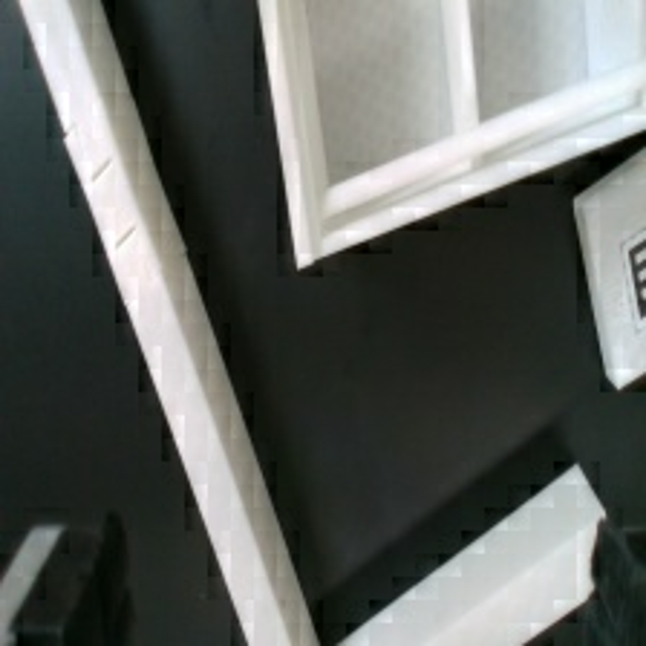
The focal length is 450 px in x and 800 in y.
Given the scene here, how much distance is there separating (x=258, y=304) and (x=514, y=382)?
134 mm

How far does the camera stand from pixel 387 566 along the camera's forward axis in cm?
25.3

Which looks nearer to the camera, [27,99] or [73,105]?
[73,105]

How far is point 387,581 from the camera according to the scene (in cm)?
25.4

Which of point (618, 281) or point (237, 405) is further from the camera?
point (237, 405)

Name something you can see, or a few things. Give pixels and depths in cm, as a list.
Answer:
- inner divider (462, 82): 17.9 cm

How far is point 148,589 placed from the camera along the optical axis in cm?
26.8

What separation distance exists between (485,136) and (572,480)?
0.123 meters

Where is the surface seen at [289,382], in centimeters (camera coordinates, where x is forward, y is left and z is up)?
(24.3, 2.0, -1.9)

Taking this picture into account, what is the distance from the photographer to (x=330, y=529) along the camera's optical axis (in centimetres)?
25.3

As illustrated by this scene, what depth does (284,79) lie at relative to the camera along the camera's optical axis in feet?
0.538

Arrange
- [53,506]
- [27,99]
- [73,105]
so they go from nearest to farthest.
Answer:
1. [73,105]
2. [27,99]
3. [53,506]

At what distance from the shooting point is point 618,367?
21.5 cm

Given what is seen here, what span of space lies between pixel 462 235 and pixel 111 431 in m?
0.199

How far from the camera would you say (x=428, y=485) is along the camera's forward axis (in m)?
0.245

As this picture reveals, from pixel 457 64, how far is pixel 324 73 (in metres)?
0.065

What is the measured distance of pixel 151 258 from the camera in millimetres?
211

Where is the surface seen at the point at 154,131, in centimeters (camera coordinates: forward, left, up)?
(23.1, 8.8, 5.3)
